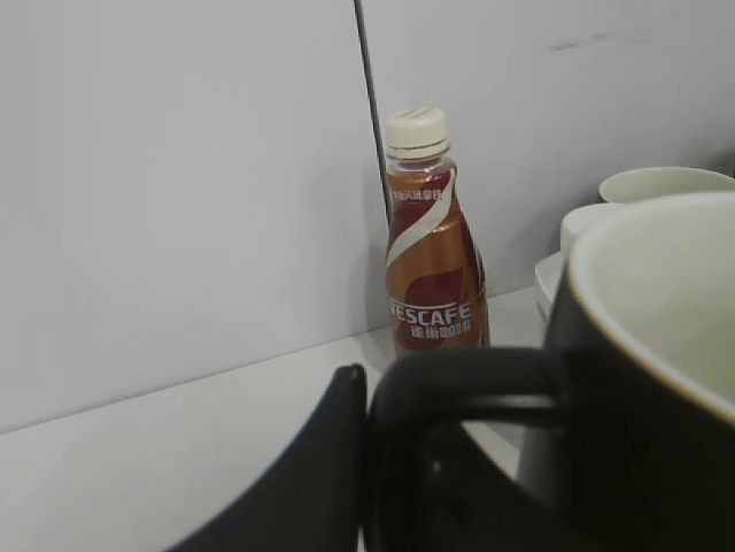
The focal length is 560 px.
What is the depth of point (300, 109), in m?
0.34
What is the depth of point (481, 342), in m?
0.32
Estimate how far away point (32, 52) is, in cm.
29.2
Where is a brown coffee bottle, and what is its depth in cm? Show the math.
Position in the image: (430, 246)
Edge pixels: (389, 235), (468, 224)
Size in pixels = sqrt((468 - 389)**2 + (235 - 224)**2) = 80 px
Actual size ~ 4.3 cm
Depth = focal length * actual size / size in pixels = 560 * 4.3 / 80 = 30.1 cm
